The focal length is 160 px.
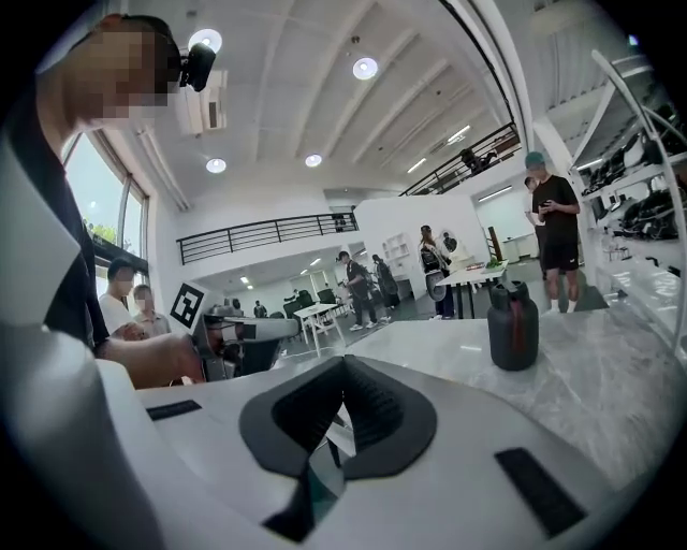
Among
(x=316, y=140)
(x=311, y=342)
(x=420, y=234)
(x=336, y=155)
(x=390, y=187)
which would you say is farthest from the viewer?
(x=390, y=187)

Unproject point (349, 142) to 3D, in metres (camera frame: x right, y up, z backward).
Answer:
(0.136, 5.224, -5.210)

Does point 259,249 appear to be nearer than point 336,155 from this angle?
Yes

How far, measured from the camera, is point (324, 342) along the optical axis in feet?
10.101

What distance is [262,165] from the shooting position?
185.23 inches

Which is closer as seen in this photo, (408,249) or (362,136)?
(408,249)

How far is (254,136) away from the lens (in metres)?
3.501

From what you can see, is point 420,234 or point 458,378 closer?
point 458,378

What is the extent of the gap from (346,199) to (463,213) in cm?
551.8

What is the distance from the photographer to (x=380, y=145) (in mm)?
5591

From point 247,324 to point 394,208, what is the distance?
16.087ft

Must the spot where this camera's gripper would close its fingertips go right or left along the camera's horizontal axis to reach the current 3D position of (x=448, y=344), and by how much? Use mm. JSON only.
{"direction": "right", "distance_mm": 394}

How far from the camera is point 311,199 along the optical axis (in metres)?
5.523

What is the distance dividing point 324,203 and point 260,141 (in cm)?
309.3

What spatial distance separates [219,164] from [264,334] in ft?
16.760

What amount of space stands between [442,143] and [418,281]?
669.4 cm

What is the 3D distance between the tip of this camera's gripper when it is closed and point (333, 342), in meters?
3.075

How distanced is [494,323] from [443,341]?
290 millimetres

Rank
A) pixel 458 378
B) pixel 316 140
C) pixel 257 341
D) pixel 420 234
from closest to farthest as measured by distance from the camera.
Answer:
1. pixel 257 341
2. pixel 458 378
3. pixel 420 234
4. pixel 316 140

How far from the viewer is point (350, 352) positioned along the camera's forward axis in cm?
75.6

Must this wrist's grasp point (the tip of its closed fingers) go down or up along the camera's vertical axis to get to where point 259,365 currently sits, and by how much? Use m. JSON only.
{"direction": "down", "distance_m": 0.085}

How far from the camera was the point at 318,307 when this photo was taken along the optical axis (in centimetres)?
269.3

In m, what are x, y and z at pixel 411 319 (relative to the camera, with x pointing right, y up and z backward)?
(1.223, -0.787, -2.844)

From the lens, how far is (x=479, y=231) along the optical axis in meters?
2.823

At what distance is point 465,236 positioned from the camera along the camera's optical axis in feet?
10.158

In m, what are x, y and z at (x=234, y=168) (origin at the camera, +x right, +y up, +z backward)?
(-3.755, 3.686, -4.220)

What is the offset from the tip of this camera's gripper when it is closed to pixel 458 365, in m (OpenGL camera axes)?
(0.345, -0.212, -0.286)
